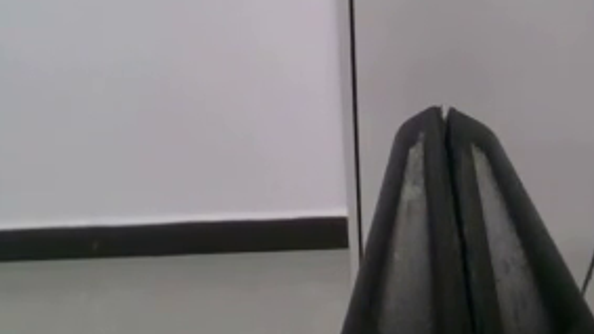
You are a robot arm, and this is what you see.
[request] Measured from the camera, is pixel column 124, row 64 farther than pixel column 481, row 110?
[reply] yes
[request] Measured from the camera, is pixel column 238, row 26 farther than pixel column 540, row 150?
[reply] yes
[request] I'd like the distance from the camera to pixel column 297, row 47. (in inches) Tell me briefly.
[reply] 29.1 in or so.
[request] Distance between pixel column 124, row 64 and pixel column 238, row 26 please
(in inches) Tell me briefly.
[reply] Roughly 5.3 in.
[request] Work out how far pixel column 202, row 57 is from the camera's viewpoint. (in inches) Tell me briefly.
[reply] Looks like 29.6 in.
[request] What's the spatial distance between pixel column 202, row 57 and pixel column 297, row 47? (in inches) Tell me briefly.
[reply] roughly 4.0 in
